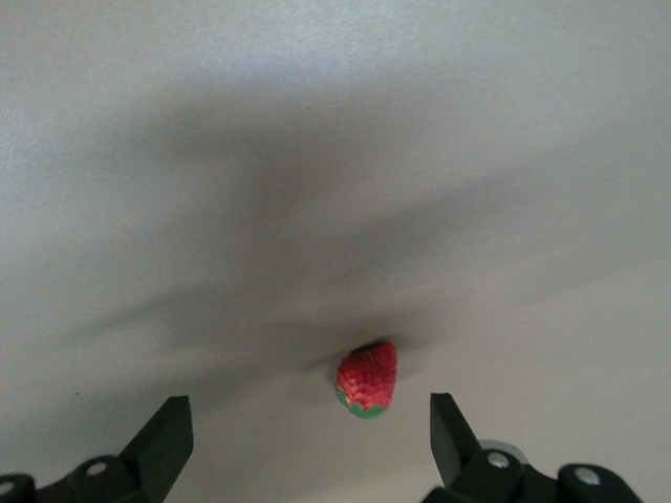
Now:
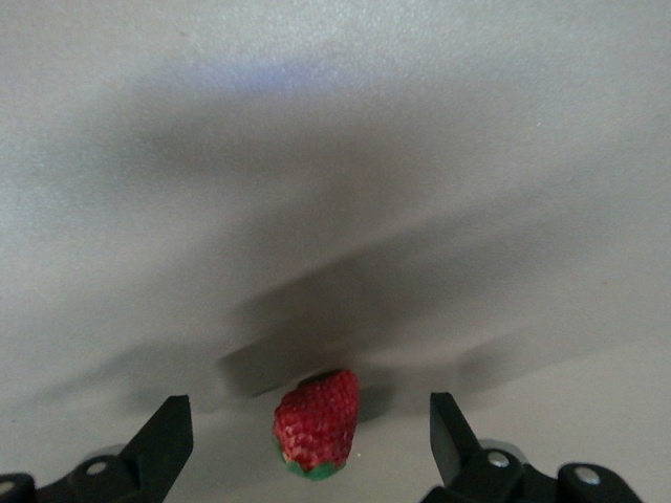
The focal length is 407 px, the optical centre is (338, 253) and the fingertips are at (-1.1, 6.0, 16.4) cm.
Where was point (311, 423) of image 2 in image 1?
[369, 376]
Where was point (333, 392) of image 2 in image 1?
[381, 356]
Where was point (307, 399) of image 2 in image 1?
[364, 360]
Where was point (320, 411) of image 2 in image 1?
[374, 368]
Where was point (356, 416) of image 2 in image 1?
[398, 373]
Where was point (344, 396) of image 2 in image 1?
[389, 359]
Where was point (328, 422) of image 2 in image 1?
[380, 376]
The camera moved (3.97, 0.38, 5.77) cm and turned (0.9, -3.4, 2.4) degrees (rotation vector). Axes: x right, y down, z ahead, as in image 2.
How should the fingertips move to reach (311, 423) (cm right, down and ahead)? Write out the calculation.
In image 1: (369, 376)
Lens distortion: small
Corrected for the turn = (369, 376) rotated by (-0.9, 3.4, -2.4) degrees = (399, 382)
Parallax in x = 399 - 311 = 88 px
Pixels from centre = 399 - 338 = 61 px
Depth = (focal length * move right - pixels from centre * move ahead) / parallax = (407 * 3.97 - 61 * 5.77) / 88 = (1615.79 - 351.97) / 88 = 1263.82 / 88 = 14.4 cm
Right of the camera = (x - centre x) * depth / focal length = (311 - 338) * 14.4 / 407 = -1.0 cm
Down from the camera = (y - centre y) * depth / focal length = (423 - 253) * 14.4 / 407 = 6.0 cm
From the fingertips = (right, down, depth) - fingertips = (-1.0, 6.0, 14.4) - (-1.1, 6.0, 16.4) = (0.1, 0.0, -2.0) cm
Between the fingers? yes
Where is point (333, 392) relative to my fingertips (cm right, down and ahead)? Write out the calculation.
In image 1: (381, 356)
Lens distortion: small
Corrected for the turn = (381, 356) rotated by (-0.9, 3.4, -2.4) degrees = (410, 361)
Parallax in x = 410 - 333 = 77 px
Pixels from centre = 410 - 338 = 72 px
Depth = (focal length * move right - pixels from centre * move ahead) / parallax = (407 * 3.97 - 72 * 5.77) / 77 = (1615.79 - 415.44) / 77 = 1200.35 / 77 = 15.6 cm
Right of the camera = (x - centre x) * depth / focal length = (333 - 338) * 15.6 / 407 = -0.2 cm
Down from the camera = (y - centre y) * depth / focal length = (392 - 253) * 15.6 / 407 = 5.3 cm
From the fingertips = (right, down, depth) - fingertips = (-0.2, 5.3, 15.6) - (-1.1, 6.0, 16.4) = (0.9, -0.7, -0.8) cm
Between the fingers? yes
